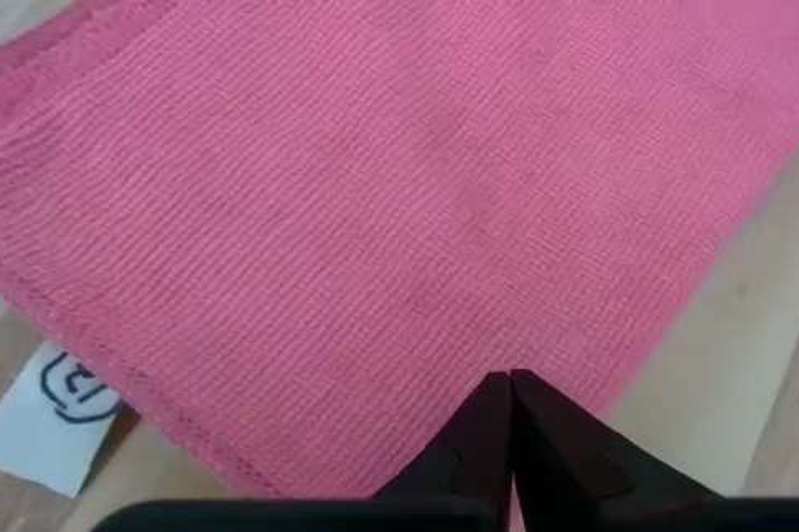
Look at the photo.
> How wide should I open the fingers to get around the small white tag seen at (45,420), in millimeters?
23 mm
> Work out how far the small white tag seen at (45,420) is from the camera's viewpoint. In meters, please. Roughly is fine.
0.11 m
